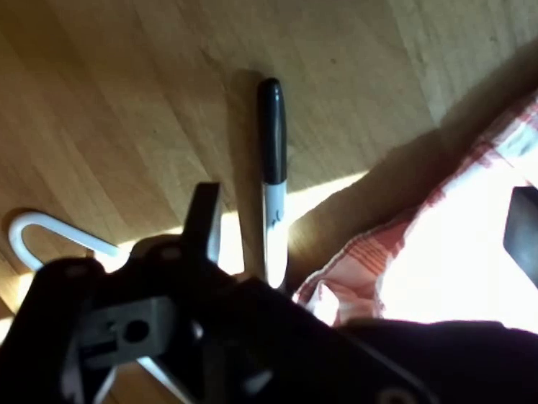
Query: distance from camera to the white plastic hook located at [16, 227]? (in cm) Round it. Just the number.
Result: 32
